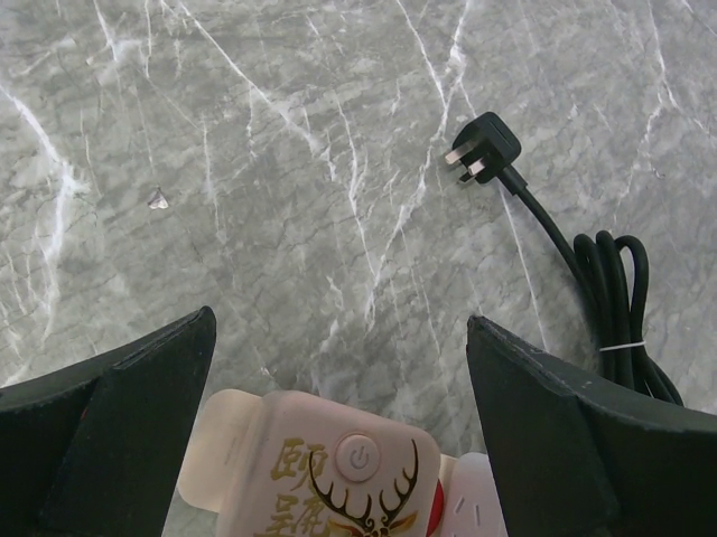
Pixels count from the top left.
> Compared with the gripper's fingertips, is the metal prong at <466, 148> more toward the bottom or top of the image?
top
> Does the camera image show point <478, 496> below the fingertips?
yes
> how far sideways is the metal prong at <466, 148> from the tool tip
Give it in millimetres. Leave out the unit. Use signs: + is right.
+72
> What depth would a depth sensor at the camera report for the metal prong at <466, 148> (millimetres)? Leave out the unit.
272
